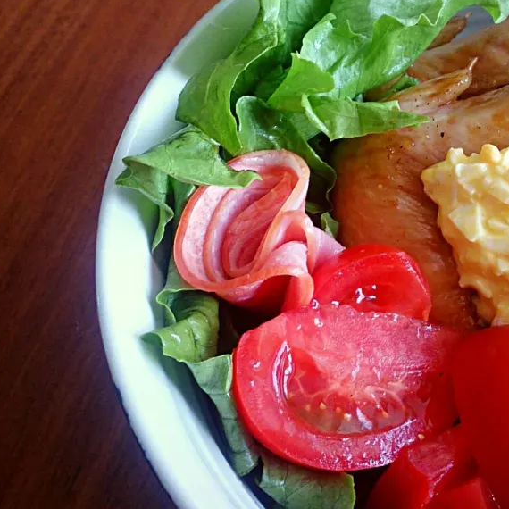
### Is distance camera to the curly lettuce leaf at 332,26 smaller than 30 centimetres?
Yep

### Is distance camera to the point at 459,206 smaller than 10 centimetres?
Nope

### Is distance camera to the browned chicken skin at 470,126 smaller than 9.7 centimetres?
Nope

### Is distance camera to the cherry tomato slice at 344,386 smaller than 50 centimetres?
Yep

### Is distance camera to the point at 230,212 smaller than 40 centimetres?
Yep

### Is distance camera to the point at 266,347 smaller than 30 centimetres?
Yep

